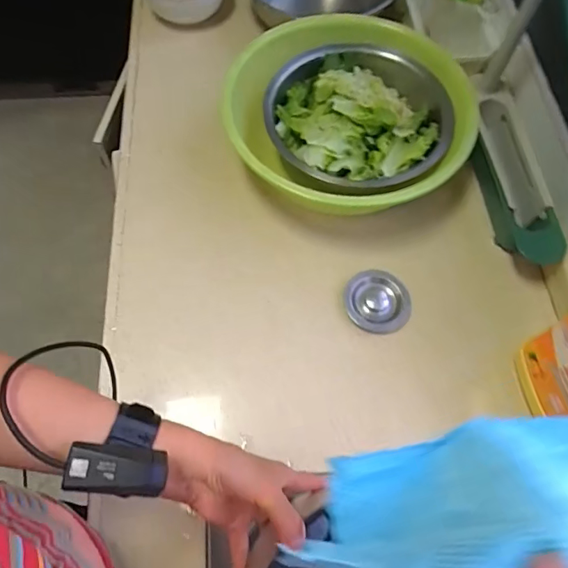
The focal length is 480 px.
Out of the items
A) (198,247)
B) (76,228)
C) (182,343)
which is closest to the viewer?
(182,343)

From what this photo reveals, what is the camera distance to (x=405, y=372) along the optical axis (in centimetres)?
60.4

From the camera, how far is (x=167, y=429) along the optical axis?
40.4cm

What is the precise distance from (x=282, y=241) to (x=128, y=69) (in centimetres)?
48.5

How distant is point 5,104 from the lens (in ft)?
5.628

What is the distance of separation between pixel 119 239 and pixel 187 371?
0.703 feet

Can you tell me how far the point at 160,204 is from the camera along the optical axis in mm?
701

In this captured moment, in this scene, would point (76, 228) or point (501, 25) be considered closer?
point (501, 25)

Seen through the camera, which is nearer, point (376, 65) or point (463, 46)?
point (376, 65)

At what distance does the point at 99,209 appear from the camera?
1675mm

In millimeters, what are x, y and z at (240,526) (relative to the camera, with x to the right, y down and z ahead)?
(-40, 223, 443)

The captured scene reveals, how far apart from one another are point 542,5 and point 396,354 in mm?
464

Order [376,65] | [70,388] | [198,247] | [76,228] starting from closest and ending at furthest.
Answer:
[70,388] → [198,247] → [376,65] → [76,228]

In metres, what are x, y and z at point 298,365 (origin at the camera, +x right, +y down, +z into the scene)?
(0.018, 0.101, 0.600)

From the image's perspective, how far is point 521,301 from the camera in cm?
64.1

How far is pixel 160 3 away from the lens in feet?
2.676

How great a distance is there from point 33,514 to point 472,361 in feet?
1.661

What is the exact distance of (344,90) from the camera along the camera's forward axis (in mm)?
692

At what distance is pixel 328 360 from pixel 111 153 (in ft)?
1.738

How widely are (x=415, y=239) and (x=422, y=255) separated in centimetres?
2.6

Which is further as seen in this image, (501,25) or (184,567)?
(501,25)

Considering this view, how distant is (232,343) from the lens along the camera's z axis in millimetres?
610

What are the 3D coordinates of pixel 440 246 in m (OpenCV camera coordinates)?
(0.221, -0.052, 0.680)
